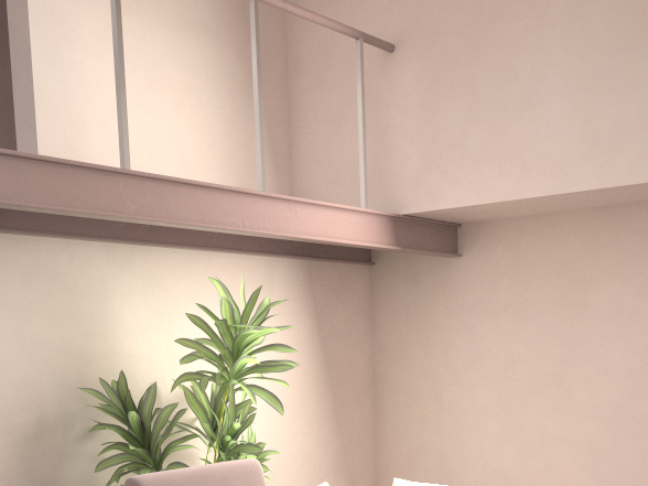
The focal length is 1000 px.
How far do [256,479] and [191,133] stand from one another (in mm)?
2218

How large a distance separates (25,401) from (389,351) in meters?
2.85

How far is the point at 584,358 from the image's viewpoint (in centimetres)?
602

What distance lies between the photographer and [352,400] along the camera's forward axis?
6.76 meters

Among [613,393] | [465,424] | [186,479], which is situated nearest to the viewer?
[186,479]

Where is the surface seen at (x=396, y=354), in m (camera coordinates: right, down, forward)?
(0.49, 0.75, 6.87)

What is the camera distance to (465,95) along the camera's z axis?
5889 millimetres

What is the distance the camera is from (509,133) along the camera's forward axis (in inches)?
224

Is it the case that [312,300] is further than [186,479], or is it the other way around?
[312,300]

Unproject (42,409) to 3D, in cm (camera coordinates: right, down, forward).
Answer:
(-136, 80, 482)

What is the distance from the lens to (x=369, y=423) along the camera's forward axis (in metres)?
6.89

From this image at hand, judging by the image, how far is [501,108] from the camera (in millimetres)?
5741

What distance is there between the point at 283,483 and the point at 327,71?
2.54 metres

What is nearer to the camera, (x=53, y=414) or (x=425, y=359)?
(x=53, y=414)

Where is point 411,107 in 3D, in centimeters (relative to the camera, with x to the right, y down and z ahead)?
(51, -76, 611)

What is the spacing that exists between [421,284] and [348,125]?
1159 millimetres

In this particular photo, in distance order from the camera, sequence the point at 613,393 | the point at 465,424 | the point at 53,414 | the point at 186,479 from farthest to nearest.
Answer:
the point at 465,424
the point at 613,393
the point at 53,414
the point at 186,479

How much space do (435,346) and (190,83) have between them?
225 cm

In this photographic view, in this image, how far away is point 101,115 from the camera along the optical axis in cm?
548

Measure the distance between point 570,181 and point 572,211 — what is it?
2.44 feet

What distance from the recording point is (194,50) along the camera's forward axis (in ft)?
19.9

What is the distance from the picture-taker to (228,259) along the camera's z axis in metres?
5.96

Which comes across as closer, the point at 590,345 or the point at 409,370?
the point at 590,345
